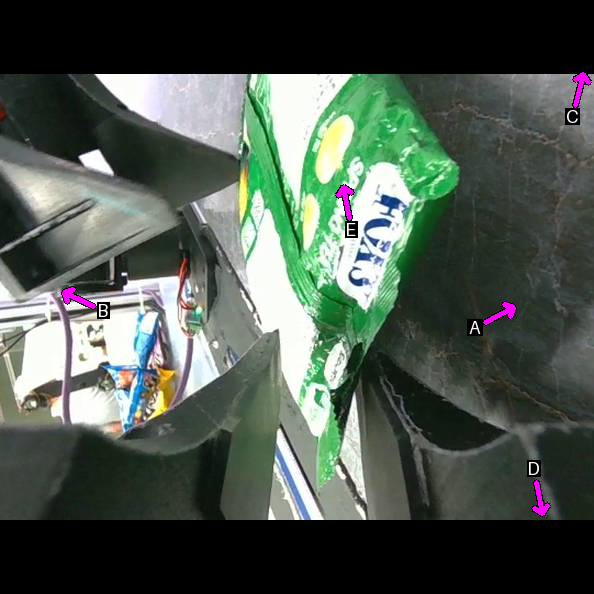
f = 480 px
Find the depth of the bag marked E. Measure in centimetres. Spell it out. eleven centimetres
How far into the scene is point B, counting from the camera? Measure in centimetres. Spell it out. forty-three centimetres
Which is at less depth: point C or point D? point D
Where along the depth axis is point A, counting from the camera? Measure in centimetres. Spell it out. eleven centimetres
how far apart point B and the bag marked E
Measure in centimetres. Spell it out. thirty-eight centimetres
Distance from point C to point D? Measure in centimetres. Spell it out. nine centimetres
